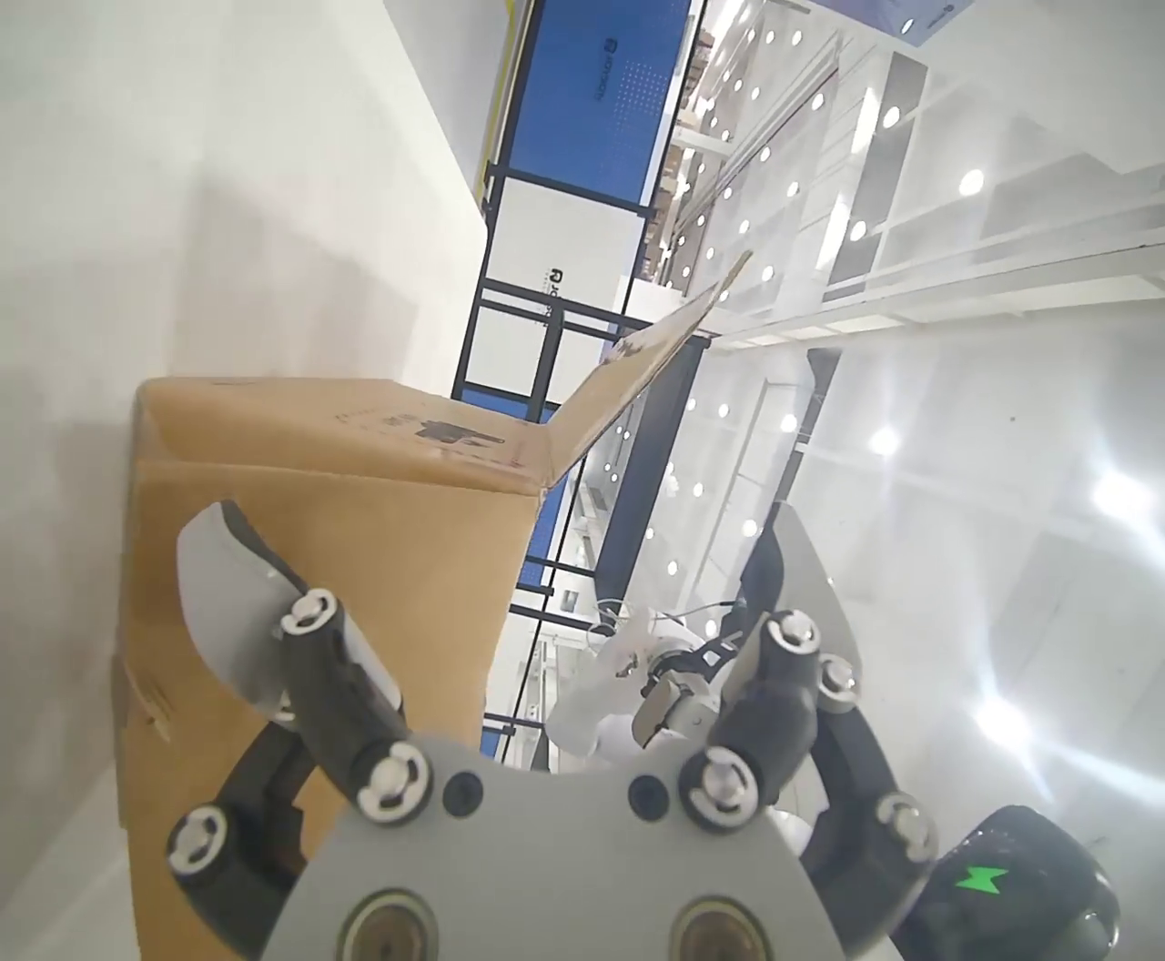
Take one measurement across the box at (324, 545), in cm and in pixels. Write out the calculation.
Physical span: about 16.2 cm
Opposite edges: (134, 440), (496, 640)
Span in the image = sqrt((496 - 134)^2 + (640 - 440)^2) = 414 px
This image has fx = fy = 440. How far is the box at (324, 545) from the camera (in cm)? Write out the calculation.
Distance = focal length * physical span / span in the image = 440 * 16.2 / 414 = 17.2 cm
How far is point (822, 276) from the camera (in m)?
4.683
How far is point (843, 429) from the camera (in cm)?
487.8
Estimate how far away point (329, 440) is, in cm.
16.5
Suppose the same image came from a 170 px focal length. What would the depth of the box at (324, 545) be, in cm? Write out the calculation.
Distance = focal length * physical span / span in the image = 170 * 16.2 / 414 = 6.7 cm
